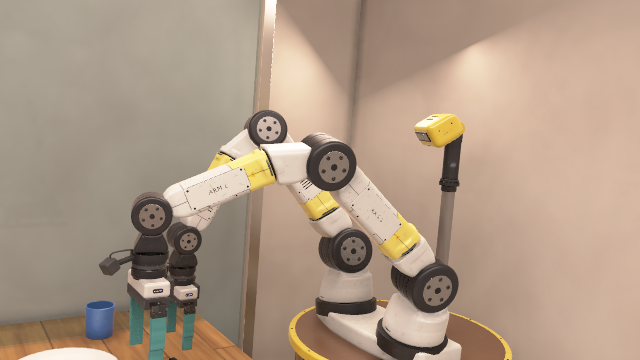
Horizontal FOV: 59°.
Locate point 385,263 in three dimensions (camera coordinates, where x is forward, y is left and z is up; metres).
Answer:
(2.097, -0.241, -0.307)

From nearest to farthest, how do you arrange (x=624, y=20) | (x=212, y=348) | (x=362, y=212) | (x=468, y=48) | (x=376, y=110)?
(x=362, y=212)
(x=624, y=20)
(x=212, y=348)
(x=468, y=48)
(x=376, y=110)

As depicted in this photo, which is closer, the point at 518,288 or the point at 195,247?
the point at 195,247

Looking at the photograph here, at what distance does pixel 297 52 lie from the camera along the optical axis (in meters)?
2.099

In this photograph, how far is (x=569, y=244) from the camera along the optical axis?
1.491 m

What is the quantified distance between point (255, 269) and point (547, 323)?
90.6 cm

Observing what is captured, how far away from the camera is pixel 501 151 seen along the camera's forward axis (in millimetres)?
1672

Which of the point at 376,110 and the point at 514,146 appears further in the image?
the point at 376,110

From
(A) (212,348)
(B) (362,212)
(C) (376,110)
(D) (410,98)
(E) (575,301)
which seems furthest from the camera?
(C) (376,110)

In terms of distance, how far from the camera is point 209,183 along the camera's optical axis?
3.435 feet

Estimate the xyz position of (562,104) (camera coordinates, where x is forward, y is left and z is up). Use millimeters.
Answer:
(1511, -643, 200)

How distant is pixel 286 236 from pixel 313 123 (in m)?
0.443

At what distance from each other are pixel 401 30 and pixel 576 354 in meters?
1.194

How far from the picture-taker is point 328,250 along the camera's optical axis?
1.531 m

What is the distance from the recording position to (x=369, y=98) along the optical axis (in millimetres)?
2183

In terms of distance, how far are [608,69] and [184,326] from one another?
48.33 inches

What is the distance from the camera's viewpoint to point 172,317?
152.7 centimetres

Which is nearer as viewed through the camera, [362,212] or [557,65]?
[362,212]

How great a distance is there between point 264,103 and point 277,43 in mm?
324

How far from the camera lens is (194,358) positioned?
1.539 metres

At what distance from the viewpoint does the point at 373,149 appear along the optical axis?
216.0 cm

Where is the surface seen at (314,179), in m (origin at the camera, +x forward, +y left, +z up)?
(1.100, 0.011, 0.001)

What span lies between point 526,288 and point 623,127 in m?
0.508
